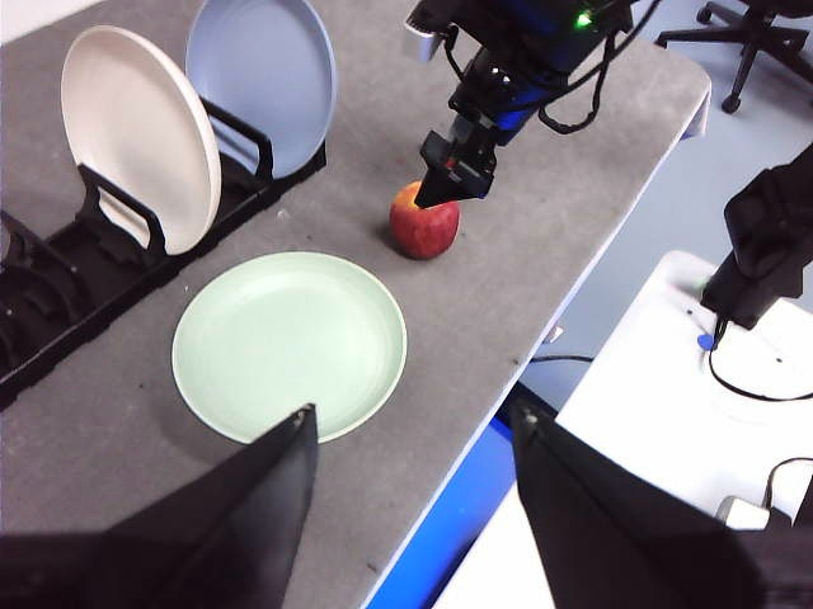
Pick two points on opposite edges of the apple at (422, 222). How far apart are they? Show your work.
Real span ~ 7.0 cm
Edges: (391, 206), (452, 239)
Span in pixels = sqrt((452 - 391)**2 + (239 - 206)**2) = 69 px
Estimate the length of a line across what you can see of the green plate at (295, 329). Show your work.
Real span ~ 19.8 cm
Edges: (173, 349), (405, 345)
Span in pixels = sqrt((405 - 173)**2 + (349 - 345)**2) = 232 px
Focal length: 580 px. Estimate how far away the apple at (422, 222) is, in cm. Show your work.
Distance from the camera = focal length * real span / span in pixels = 580 * 7.0 / 69 = 58.8 cm
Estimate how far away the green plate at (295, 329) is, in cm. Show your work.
Distance from the camera = focal length * real span / span in pixels = 580 * 19.8 / 232 = 49.5 cm
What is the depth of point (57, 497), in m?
0.44
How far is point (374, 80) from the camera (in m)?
0.75
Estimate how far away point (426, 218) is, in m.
0.55
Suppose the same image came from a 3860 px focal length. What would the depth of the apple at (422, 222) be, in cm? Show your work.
Distance from the camera = focal length * real span / span in pixels = 3860 * 7.0 / 69 = 391.6 cm
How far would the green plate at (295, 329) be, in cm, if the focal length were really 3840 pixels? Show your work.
Distance from the camera = focal length * real span / span in pixels = 3840 * 19.8 / 232 = 327.7 cm
